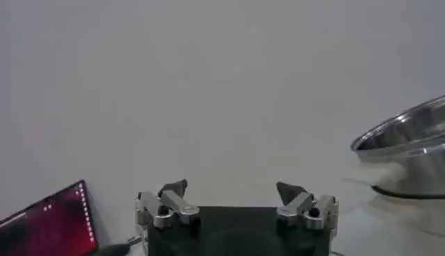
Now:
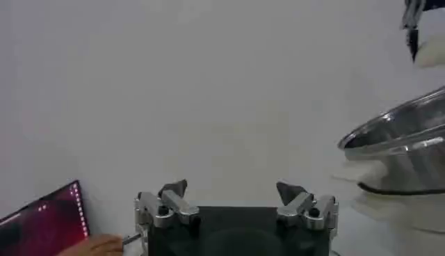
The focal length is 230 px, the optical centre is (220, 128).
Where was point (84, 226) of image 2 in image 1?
[89, 227]
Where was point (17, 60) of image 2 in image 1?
[26, 60]
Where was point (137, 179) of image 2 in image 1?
[143, 180]
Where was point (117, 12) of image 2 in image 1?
[125, 13]
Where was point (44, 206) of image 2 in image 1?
[50, 206]
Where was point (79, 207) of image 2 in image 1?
[84, 208]
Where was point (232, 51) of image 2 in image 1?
[240, 52]
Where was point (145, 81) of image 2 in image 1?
[152, 81]
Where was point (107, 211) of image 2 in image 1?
[112, 212]
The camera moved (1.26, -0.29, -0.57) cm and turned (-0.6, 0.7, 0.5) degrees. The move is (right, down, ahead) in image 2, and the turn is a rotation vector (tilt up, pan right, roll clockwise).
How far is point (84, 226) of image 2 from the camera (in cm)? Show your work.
In image 1: (89, 227)
Lens distortion: small
Without the rotation = (89, 227) rotated by (0.6, -0.7, -0.5) degrees = (87, 226)
Disparity in x = 87 − 84 = 3 px, too small to triangulate
Depth ≈ 71.6 cm
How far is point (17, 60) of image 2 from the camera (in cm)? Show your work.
In image 1: (26, 60)
Lens distortion: small
Without the rotation = (26, 60) rotated by (0.6, -0.7, -0.5) degrees = (20, 58)
Disparity in x = 20 − 17 = 3 px, too small to triangulate
Depth ≈ 72.6 cm
